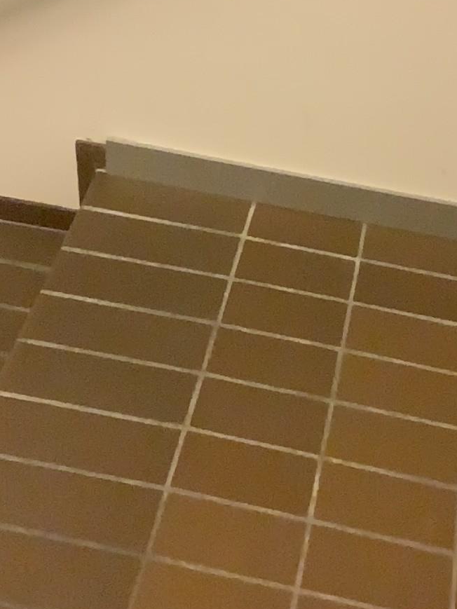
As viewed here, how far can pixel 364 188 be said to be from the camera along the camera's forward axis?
1.95m

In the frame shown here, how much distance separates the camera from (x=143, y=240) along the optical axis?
6.42ft

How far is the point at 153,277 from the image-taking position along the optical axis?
1895 mm

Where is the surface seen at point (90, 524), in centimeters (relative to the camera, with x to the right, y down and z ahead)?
(-19, 30, 157)

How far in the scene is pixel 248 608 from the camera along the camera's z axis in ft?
4.91

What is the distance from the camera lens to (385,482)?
164cm

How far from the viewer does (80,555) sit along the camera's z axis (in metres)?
1.53

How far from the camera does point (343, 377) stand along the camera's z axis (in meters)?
1.76

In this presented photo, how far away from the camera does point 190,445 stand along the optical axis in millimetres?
1664

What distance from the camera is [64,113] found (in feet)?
6.51
